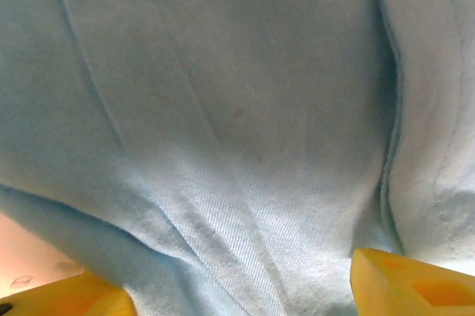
Camera frame question: should the TCP go up or down to point at the blue cloth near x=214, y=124?
Answer:
up
Left of the end effector or right of it, where's the blue cloth?
Answer:
left
